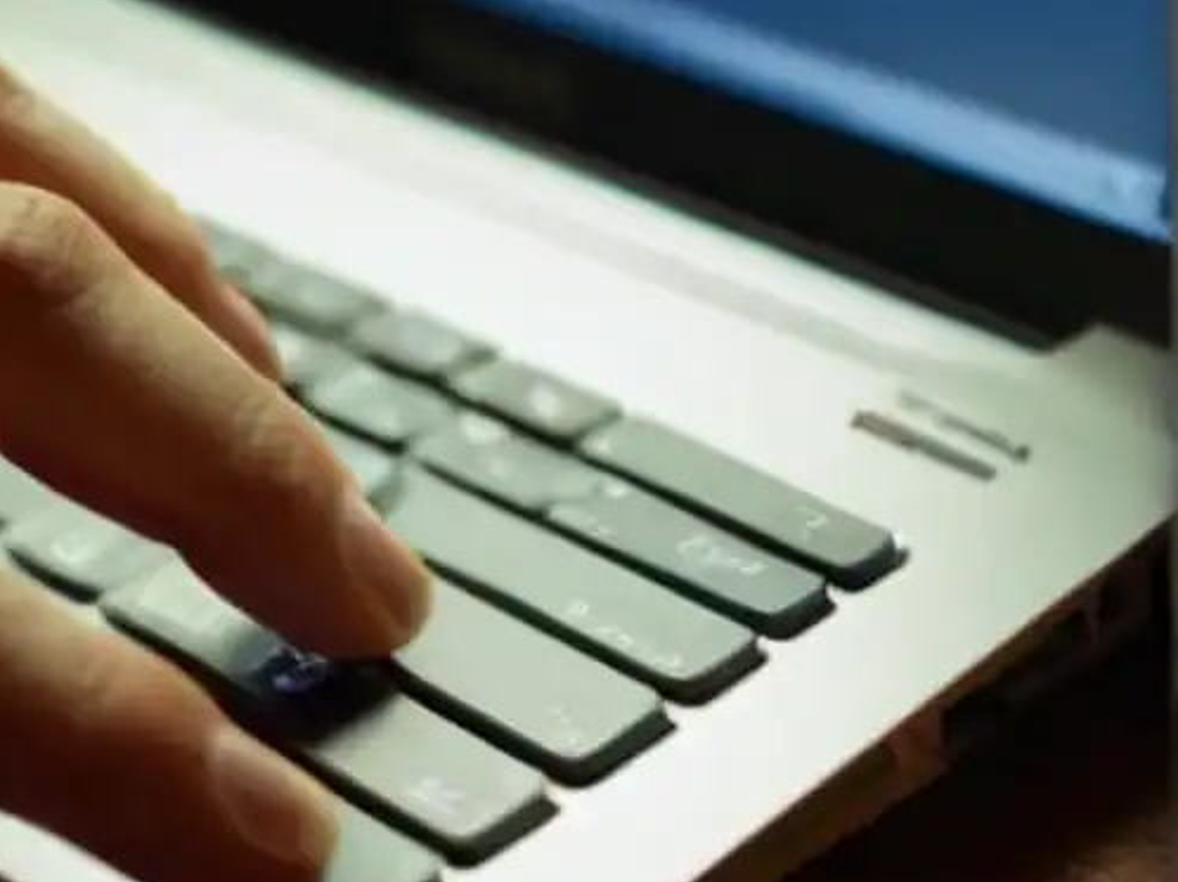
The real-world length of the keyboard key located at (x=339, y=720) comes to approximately 4 centimeters.
